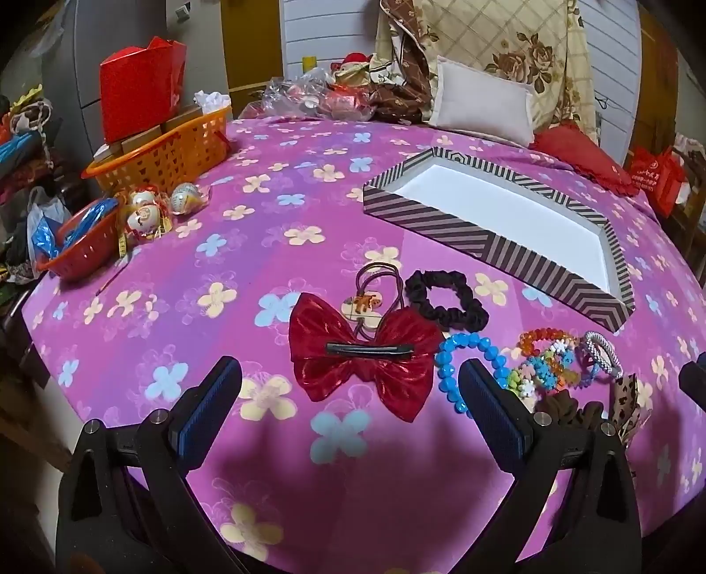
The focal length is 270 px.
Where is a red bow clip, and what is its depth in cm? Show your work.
Pixel: (366, 353)
Edges: (289, 338), (432, 370)
Size in the image = √((432 − 289)² + (370 − 338)²) = 147 px
Real size ≈ 9.5 cm
Depth = focal length × real size ÷ size in the image = 270 × 9.5 ÷ 147 = 17.4 cm
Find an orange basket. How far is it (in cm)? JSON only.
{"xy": [163, 149], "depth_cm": 32.4}
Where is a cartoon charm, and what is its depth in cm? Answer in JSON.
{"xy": [362, 307], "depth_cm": 21.1}
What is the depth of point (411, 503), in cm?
11.6
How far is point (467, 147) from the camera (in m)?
0.518
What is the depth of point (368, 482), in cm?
12.6
